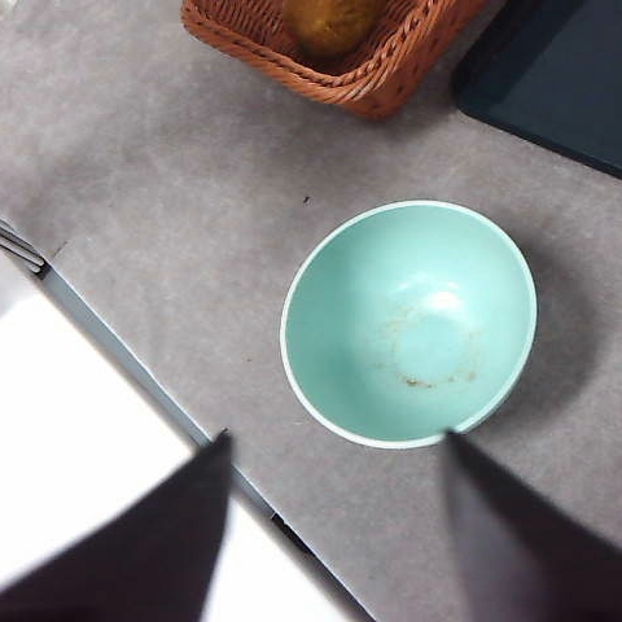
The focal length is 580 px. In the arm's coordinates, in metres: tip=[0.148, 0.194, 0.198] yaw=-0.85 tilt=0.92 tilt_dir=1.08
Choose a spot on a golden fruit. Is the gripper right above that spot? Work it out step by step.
Golden fruit: at (331, 20)
Where the gripper would land: (497, 535)
Offset right in the picture ~ -0.056 m
Offset up in the picture ~ 0.301 m
Picture right, in the arm's axes = (cos(yaw), sin(yaw)) = (cos(-0.85), sin(-0.85)) = (0.660, -0.751)
Picture up, in the arm's axes = (-sin(yaw), cos(yaw)) = (0.751, 0.660)
Move = offset right * picture right + offset up * picture up = -0.056 * (0.660, -0.751) + 0.301 * (0.751, 0.660) = (0.189, 0.241) m
New position = tip + move = (0.148, 0.194) + (0.189, 0.241) = (0.337, 0.435) m
Distance to move = sqrt(0.189**2 + 0.241**2) = 0.306 m
Lined up (within 0.02 m)? 0.306 >= 0.02, so no
